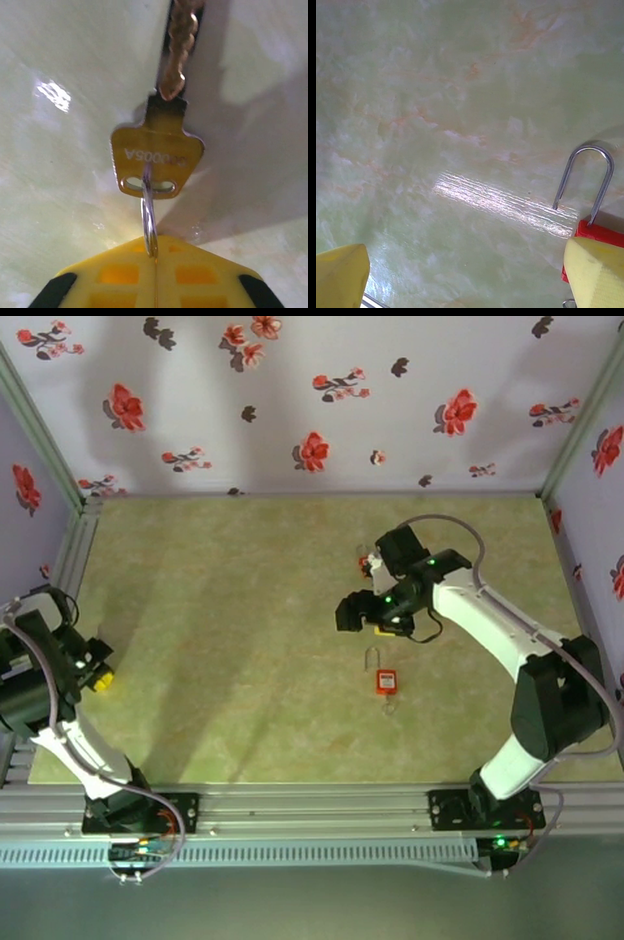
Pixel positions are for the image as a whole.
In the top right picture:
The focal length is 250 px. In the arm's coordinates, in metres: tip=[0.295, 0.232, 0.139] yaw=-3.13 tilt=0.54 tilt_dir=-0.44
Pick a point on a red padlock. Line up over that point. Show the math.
Red padlock: at (603, 234)
Going straight down, the gripper lands at: (538, 170)
Gap right in the image ≈ 0.050 m
Gap up in the image ≈ -0.040 m
Image right, in the arm's axes = (cos(yaw), sin(yaw)) = (cos(-3.13), sin(-3.13)) = (-1.000, -0.012)
Image up, in the arm's axes = (-sin(yaw), cos(yaw)) = (0.012, -1.000)
Move = gap right × image right + gap up × image up = 0.050 × (-1.000, -0.012) + (-0.040) × (0.012, -1.000) = (-0.050, 0.039) m
Target = tip + move = (0.295, 0.232) + (-0.050, 0.039) = (0.245, 0.271) m
Length of the move = √((-0.050)² + 0.039²) = 0.063 m
Lined up to begin with (within 0.02 m)? 0.063 ≥ 0.02, so no
